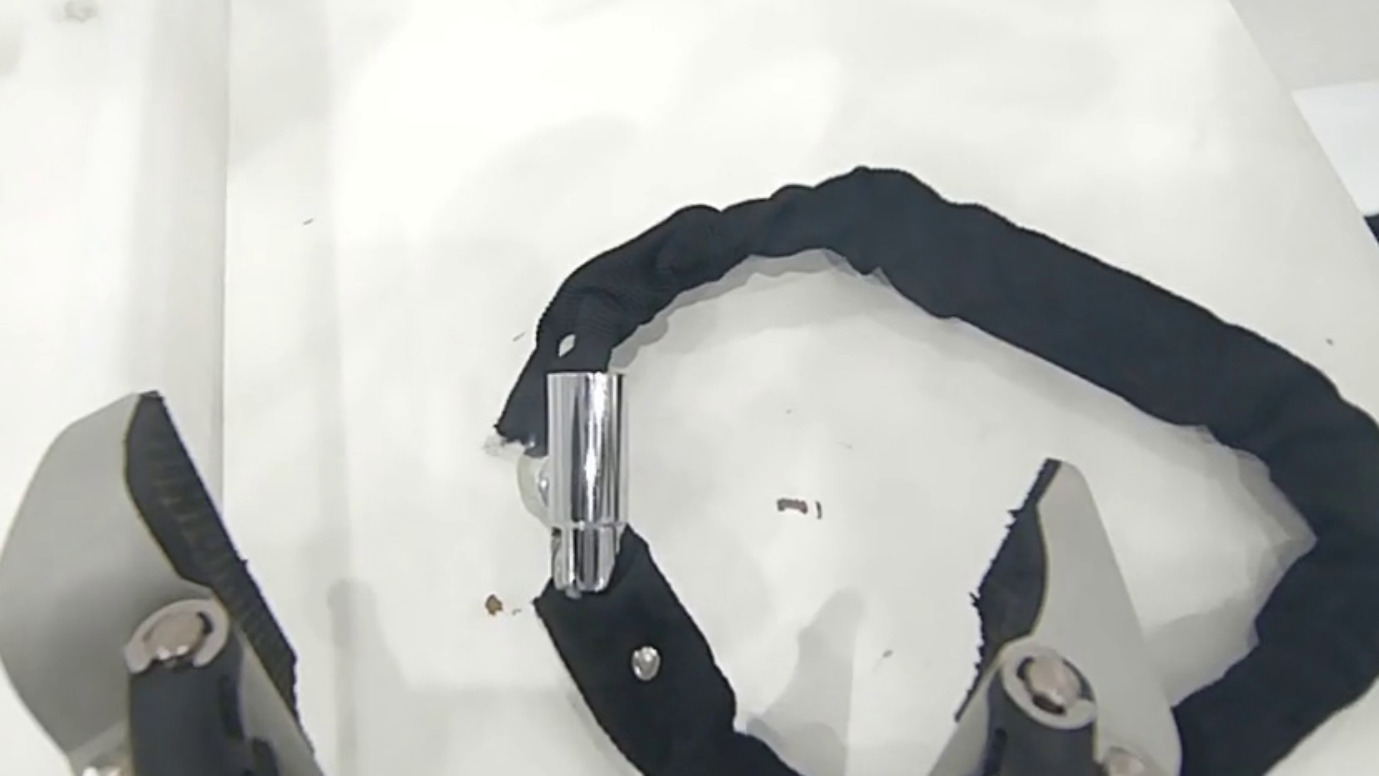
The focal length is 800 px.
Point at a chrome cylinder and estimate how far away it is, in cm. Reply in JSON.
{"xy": [588, 462], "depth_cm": 17.7}
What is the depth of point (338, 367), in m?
0.226
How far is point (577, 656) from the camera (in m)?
0.180
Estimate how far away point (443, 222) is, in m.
0.245
